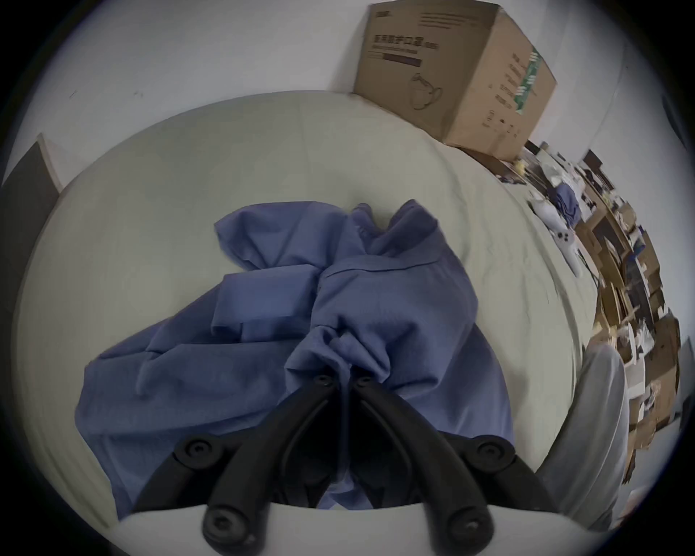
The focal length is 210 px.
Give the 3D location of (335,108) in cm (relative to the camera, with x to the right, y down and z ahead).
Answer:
(-3.7, -48.9, 45.6)

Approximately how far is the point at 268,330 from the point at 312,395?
7.1 cm

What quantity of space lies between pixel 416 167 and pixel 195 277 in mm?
350

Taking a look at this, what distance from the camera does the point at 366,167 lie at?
27.2 cm

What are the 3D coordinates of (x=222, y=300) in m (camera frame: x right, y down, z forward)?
(-0.087, 0.015, 0.125)

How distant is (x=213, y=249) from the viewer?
162 mm

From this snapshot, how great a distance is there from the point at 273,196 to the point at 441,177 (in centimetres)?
27.5

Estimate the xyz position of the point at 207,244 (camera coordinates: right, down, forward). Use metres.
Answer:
(-0.133, -0.033, 0.164)

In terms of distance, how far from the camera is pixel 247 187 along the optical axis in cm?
21.1

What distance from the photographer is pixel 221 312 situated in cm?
12.4

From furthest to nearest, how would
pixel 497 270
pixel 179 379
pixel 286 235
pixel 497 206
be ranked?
pixel 497 206
pixel 497 270
pixel 286 235
pixel 179 379

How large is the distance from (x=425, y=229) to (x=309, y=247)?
3.92 inches

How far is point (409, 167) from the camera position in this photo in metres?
0.30

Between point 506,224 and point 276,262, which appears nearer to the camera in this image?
point 276,262

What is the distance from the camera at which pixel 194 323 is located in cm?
12.2

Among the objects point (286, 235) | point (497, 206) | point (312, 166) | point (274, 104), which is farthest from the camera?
point (274, 104)

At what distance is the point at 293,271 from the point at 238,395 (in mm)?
91

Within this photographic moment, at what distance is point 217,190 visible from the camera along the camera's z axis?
0.664 ft

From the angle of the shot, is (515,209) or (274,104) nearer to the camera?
(515,209)

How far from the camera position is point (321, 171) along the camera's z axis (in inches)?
9.77

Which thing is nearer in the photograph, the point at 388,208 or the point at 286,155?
the point at 388,208

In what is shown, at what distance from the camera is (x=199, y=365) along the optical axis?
0.11 meters

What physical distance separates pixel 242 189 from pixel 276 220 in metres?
0.10
